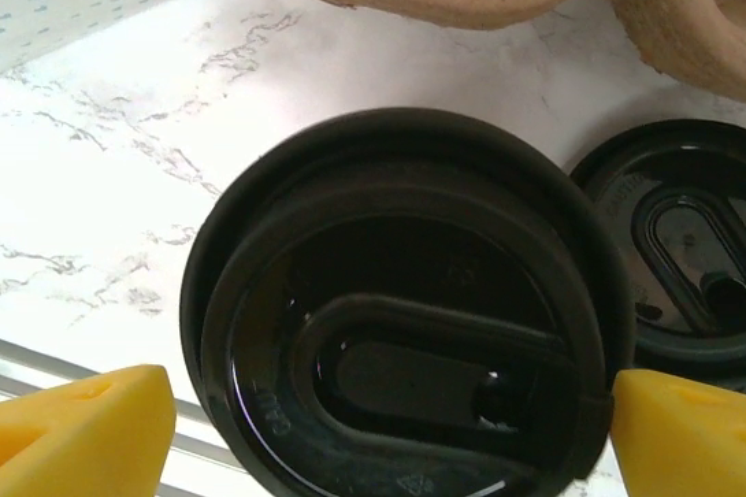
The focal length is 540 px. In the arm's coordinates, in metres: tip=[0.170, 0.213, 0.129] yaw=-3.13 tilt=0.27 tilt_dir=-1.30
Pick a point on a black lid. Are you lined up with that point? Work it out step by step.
Black lid: at (403, 306)
Going straight down, the gripper lands at: (391, 386)
Error right in the image: about 0.002 m
Error up in the image: about 0.015 m
Image right, in the arm's axes = (cos(yaw), sin(yaw)) = (cos(-3.13), sin(-3.13)) = (-1.000, -0.012)
Image up, in the arm's axes = (-sin(yaw), cos(yaw)) = (0.012, -1.000)
Move = error right * image right + error up * image up = 0.002 * (-1.000, -0.012) + 0.015 * (0.012, -1.000) = (-0.002, -0.015) m
New position = tip + move = (0.170, 0.213) + (-0.002, -0.015) = (0.168, 0.198) m
Length of the move = sqrt((-0.002)^2 + (-0.015)^2) = 0.015 m
Lined up (within 0.02 m)? 0.015 < 0.02, so yes
